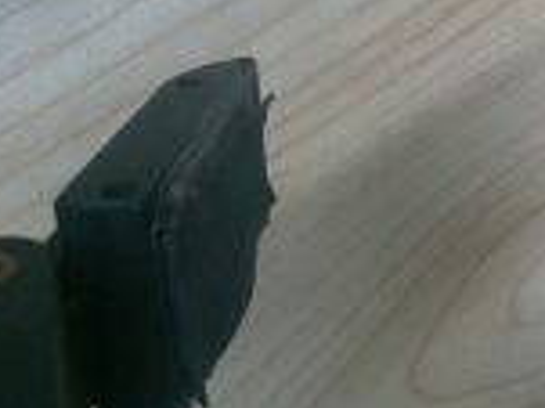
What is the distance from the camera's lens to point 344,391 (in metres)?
0.143

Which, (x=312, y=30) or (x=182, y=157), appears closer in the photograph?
(x=182, y=157)

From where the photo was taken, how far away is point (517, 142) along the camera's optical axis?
0.440 ft

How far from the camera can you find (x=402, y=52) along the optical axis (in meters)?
0.135

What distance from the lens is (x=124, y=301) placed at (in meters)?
0.080

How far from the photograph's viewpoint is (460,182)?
0.447 feet

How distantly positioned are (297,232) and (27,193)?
46mm

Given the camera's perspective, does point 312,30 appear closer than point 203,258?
No

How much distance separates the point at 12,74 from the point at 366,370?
0.079 m

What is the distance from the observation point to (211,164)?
0.088 meters

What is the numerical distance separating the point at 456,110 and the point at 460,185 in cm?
1.4

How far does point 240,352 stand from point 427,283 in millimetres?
35

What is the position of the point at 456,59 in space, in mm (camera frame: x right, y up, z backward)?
(32, 25, -134)

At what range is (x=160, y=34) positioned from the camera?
0.140 m

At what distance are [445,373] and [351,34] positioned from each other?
63mm

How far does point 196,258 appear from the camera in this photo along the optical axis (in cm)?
8.4

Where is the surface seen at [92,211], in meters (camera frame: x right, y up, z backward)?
(-0.016, 0.000, -0.077)

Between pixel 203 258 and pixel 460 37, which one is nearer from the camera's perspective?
pixel 203 258

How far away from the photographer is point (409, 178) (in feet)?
0.451

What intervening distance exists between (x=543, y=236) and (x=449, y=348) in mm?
26

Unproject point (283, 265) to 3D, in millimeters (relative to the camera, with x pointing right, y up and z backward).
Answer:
(3, -11, -142)
